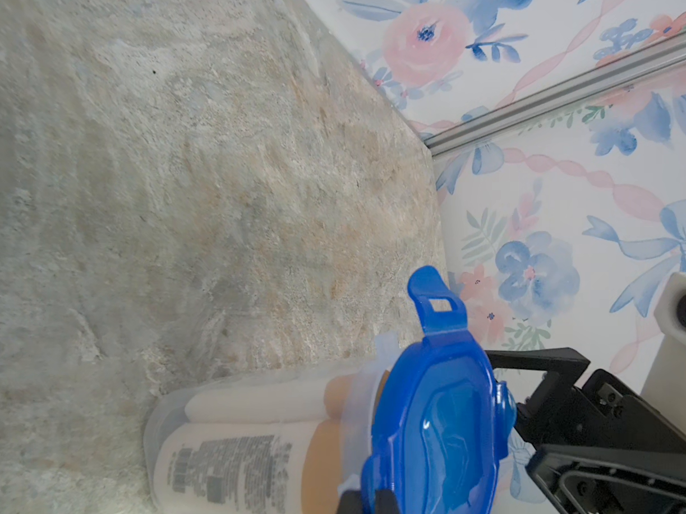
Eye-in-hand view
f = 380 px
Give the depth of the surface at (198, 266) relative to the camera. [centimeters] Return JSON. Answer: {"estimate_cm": 24.4}
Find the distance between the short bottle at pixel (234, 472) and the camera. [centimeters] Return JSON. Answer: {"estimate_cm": 15.1}
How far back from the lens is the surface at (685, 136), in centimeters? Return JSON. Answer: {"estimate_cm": 56.3}
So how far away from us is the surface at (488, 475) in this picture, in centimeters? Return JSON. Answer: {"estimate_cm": 14.2}
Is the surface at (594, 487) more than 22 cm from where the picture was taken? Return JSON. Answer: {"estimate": false}
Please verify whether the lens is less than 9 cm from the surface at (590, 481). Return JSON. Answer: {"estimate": false}
